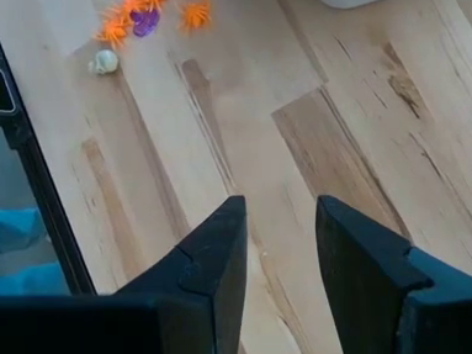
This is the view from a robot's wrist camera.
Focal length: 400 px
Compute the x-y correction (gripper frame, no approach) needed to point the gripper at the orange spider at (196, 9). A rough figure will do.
2 inches to the left and 2 inches up

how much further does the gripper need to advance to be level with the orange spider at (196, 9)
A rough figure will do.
around 8 inches

